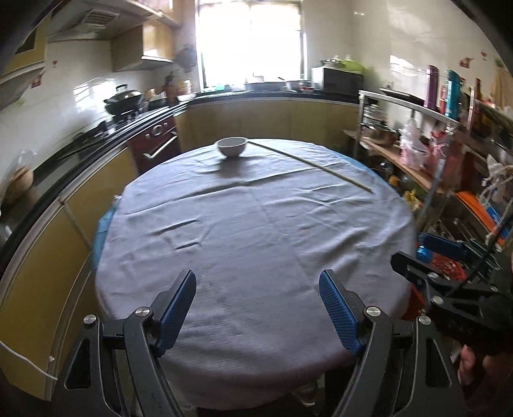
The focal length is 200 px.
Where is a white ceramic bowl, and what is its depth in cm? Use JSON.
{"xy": [230, 147], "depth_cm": 63.3}
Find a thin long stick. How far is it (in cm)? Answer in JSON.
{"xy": [312, 164], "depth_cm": 61.9}
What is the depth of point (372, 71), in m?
1.210
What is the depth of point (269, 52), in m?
1.562
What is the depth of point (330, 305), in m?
0.094
